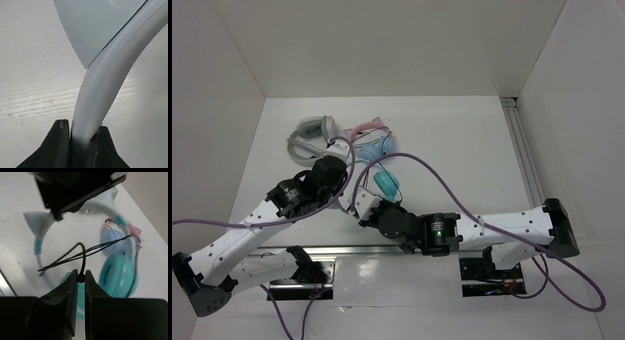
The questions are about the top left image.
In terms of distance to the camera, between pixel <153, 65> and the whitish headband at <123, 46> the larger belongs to pixel <153, 65>.
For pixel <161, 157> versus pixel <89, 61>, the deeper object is pixel <161, 157>.
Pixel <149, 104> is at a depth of 35 cm.
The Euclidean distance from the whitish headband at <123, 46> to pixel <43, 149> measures 4 cm.
